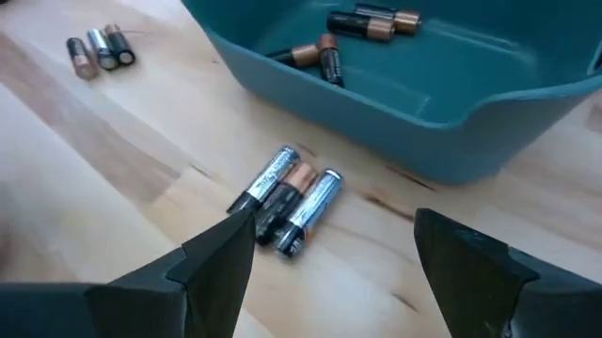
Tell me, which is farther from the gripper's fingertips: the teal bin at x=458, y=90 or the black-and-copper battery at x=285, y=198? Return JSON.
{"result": "teal bin"}
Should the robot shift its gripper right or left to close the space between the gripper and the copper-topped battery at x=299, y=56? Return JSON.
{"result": "left"}
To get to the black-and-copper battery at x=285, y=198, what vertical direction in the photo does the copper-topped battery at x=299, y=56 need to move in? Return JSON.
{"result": "down"}
